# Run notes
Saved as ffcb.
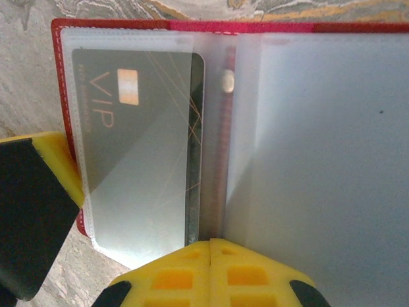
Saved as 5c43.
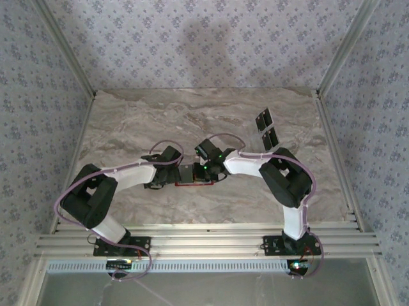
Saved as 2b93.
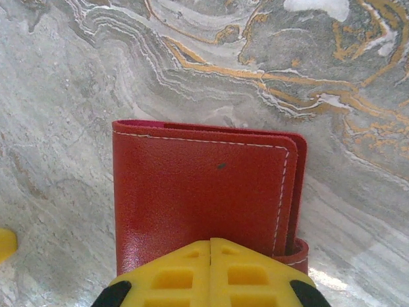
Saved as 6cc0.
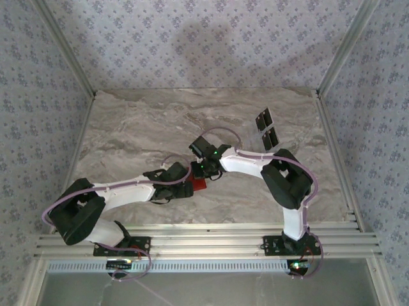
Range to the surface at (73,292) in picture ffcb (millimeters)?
Roughly 174 mm.
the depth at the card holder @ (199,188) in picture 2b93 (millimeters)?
Roughly 92 mm.
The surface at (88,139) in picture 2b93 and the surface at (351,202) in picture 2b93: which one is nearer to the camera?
The surface at (351,202) in picture 2b93.
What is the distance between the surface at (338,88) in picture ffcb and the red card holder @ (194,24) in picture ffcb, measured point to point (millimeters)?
Roughly 45 mm.
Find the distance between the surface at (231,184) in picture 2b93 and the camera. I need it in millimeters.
Roughly 90 mm.
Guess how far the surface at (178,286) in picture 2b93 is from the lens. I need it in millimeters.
Roughly 73 mm.
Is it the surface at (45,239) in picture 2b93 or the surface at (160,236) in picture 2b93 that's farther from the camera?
The surface at (45,239) in picture 2b93.
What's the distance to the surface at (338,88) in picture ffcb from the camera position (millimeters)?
Roughly 61 mm.
